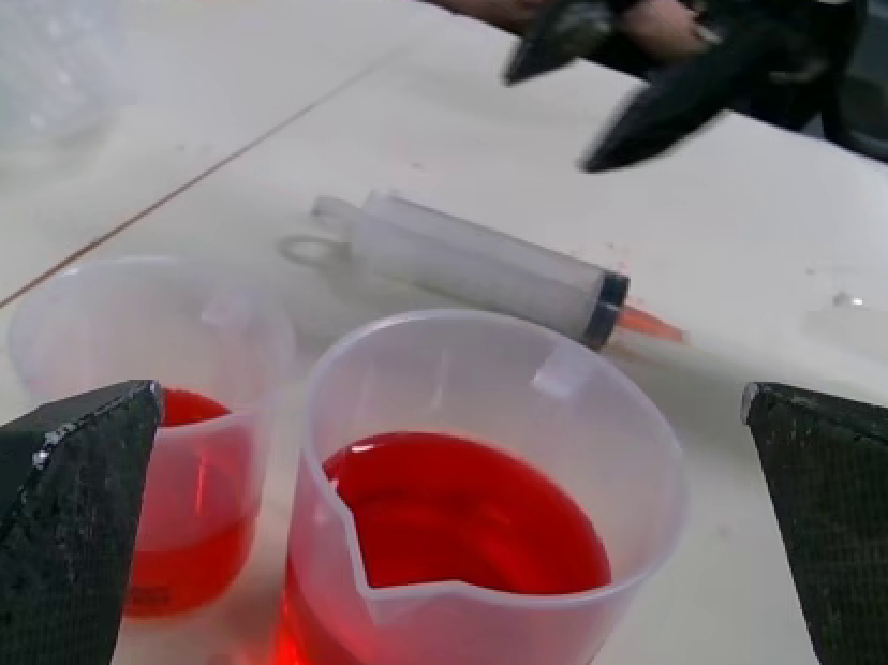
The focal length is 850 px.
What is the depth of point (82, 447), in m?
0.079
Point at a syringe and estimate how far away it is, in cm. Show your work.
Position in the image: (485, 269)
Endpoints: (313, 210), (683, 335)
Size in pixels = √((683 - 313)² + (335 - 210)²) = 391 px
Real size ≈ 19.8 cm
Depth = focal length · real size / size in pixels = 850 · 19.8 / 391 = 43.0 cm
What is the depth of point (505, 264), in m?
0.399
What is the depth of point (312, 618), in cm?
20.1
